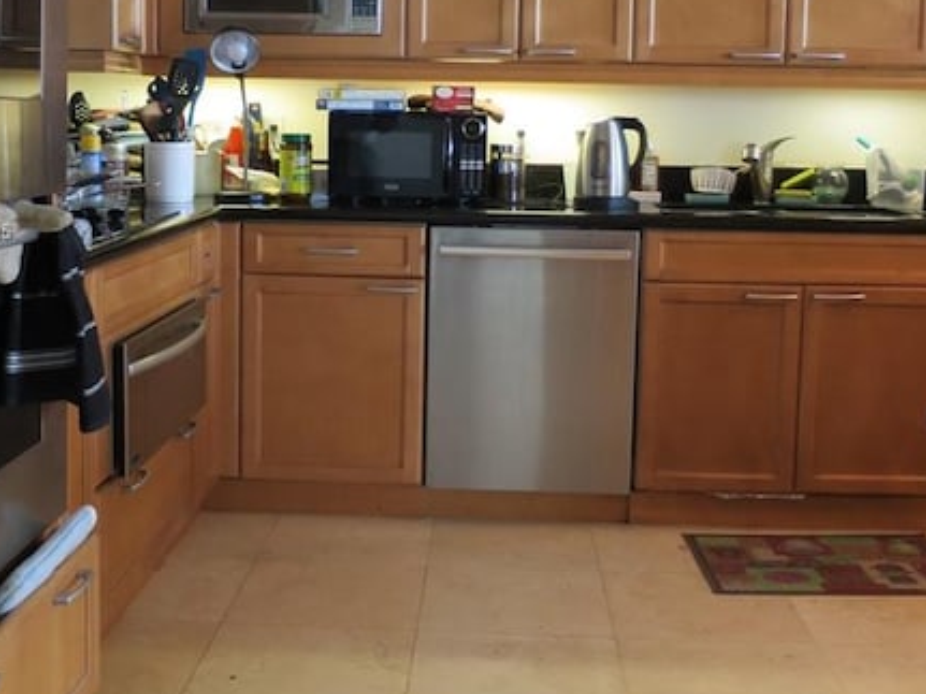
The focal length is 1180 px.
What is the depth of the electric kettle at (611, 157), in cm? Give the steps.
Edges: (614, 115), (614, 210)
Physical size ≈ 29.4 cm
Apparent size = 210 - 115 = 95 px
Depth = focal length * physical size / apparent size = 1180 * 29.4 / 95 = 365.2 cm
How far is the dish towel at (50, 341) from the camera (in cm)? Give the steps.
Edges: (50, 229), (87, 434)
Physical size ≈ 30.8 cm
Apparent size = sqrt((87 - 50)^2 + (434 - 229)^2) = 208 px
Depth = focal length * physical size / apparent size = 1180 * 30.8 / 208 = 174.7 cm
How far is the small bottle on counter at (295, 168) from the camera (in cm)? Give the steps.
Edges: (294, 133), (296, 202)
Physical size ≈ 21.6 cm
Apparent size = sqrt((296 - 294)^2 + (202 - 133)^2) = 69 px
Depth = focal length * physical size / apparent size = 1180 * 21.6 / 69 = 369.4 cm
